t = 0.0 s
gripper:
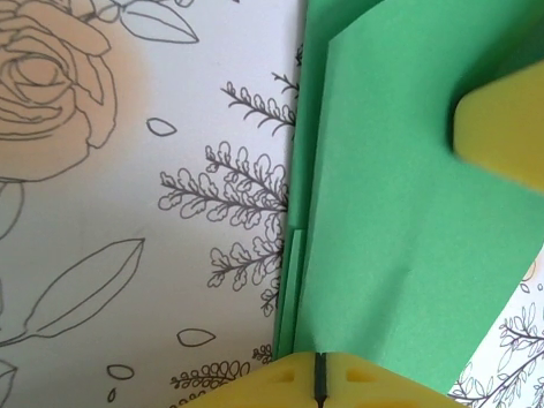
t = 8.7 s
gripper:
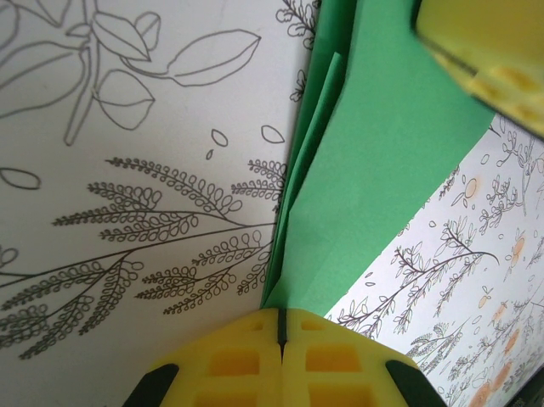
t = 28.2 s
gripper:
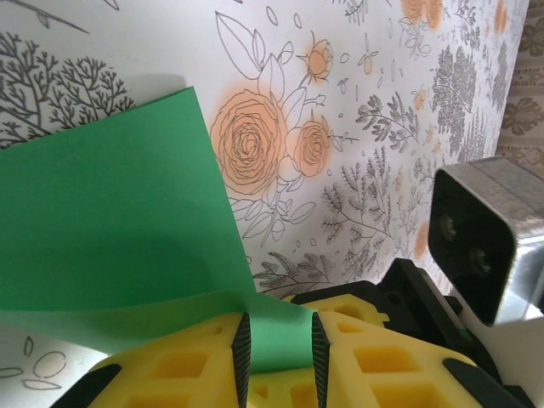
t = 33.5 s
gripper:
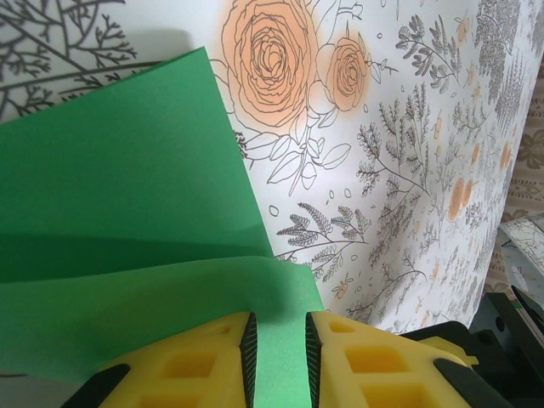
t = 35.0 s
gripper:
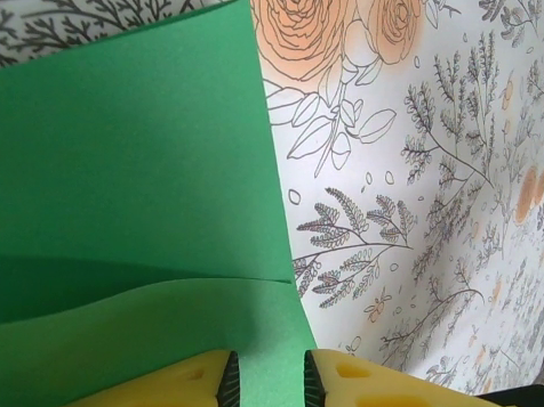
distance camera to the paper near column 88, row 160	6.7 centimetres
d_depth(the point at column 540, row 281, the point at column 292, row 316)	31.4 centimetres
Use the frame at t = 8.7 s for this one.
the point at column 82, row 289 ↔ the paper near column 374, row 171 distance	8.0 centimetres
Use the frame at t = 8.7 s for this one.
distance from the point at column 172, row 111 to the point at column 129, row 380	5.9 centimetres
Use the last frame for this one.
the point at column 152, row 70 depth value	7.0 centimetres
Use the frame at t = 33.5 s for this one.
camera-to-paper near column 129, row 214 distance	7.0 centimetres
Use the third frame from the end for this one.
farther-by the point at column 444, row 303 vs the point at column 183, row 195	3.6 centimetres
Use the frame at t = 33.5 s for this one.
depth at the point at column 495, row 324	15.3 centimetres
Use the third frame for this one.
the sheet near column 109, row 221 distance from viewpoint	8.8 centimetres
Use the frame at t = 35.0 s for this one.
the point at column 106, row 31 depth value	6.5 centimetres
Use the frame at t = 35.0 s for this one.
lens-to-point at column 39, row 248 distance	6.5 centimetres
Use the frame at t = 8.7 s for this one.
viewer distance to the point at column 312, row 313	8.5 centimetres
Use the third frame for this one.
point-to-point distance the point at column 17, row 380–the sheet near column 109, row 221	4.4 centimetres
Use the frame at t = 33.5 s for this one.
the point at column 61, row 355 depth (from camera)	6.5 centimetres
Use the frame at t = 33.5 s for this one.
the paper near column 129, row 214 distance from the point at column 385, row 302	18.5 centimetres
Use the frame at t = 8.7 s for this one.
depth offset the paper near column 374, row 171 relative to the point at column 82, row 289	3.7 centimetres
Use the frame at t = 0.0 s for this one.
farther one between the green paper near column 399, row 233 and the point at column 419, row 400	the green paper near column 399, row 233
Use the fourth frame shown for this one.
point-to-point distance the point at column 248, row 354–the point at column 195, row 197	4.0 centimetres
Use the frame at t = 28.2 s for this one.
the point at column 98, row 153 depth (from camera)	8.3 centimetres
